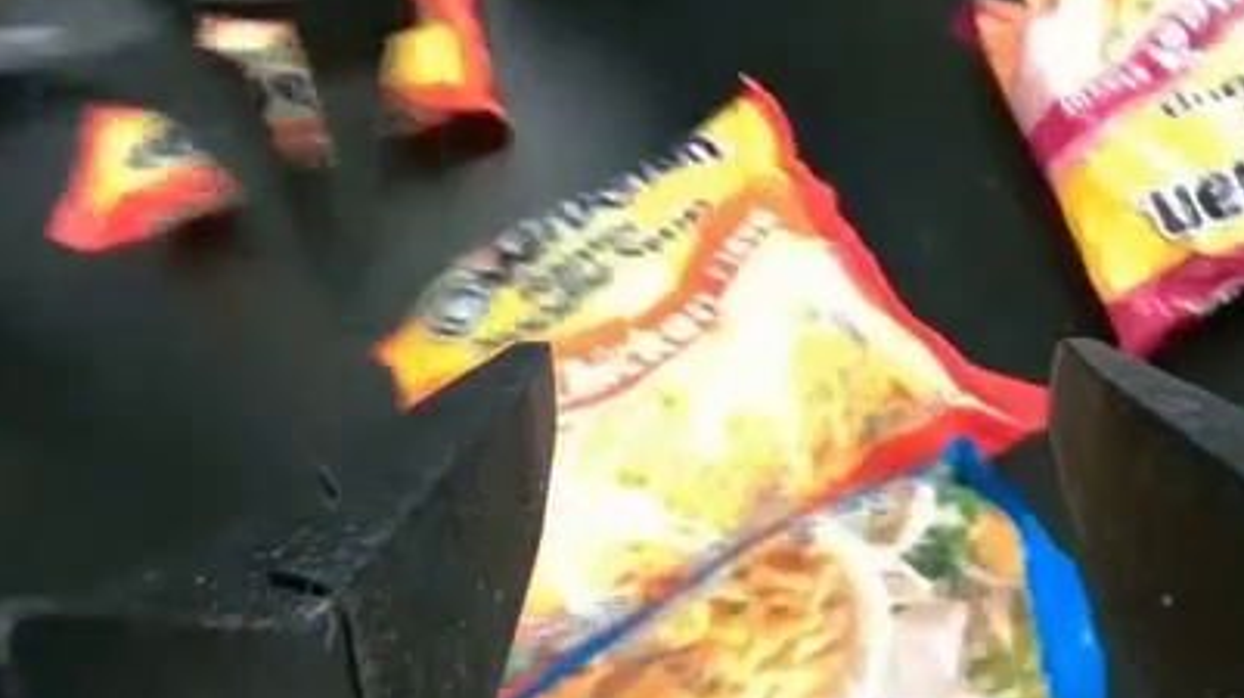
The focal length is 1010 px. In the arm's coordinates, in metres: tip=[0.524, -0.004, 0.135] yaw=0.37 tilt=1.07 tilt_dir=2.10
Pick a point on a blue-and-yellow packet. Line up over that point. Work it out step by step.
Blue-and-yellow packet: at (832, 634)
Spot straight below the gripper: (936, 638)
Error right in the picture ≈ -0.018 m
Error up in the picture ≈ 0.001 m
Picture right, in the arm's axes = (cos(yaw), sin(yaw)) = (cos(0.37), sin(0.37)) = (0.932, 0.362)
Picture up, in the arm's axes = (-sin(yaw), cos(yaw)) = (-0.362, 0.932)
Move = error right · picture right + error up · picture up = -0.018 · (0.932, 0.362) + 0.001 · (-0.362, 0.932) = (-0.017, -0.006) m
Goal = tip + move = (0.524, -0.004) + (-0.017, -0.006) = (0.507, -0.010) m
Length of the move = √((-0.017)² + (-0.006)²) = 0.018 m
Lined up before moving (within 0.02 m)? 0.018 < 0.02, so yes
